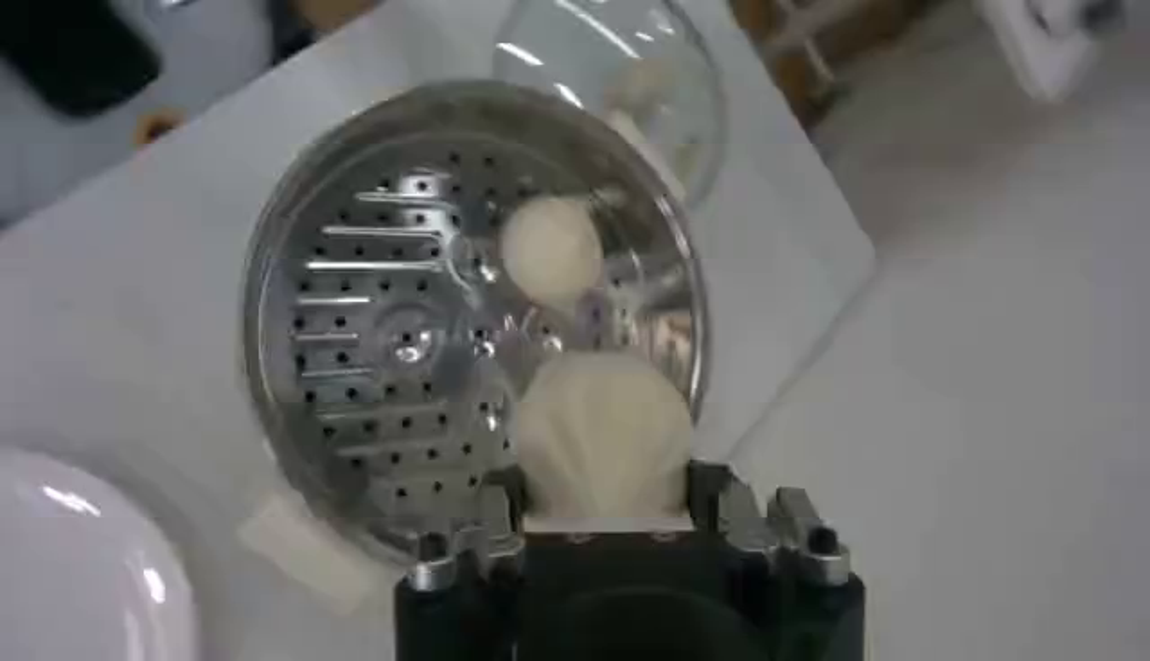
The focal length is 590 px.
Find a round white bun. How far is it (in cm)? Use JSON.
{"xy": [550, 248], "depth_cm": 36.5}
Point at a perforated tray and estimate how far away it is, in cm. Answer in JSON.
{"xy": [385, 342], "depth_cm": 39.3}
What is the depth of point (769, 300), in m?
0.731
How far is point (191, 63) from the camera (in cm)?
90.9
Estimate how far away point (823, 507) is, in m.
0.543
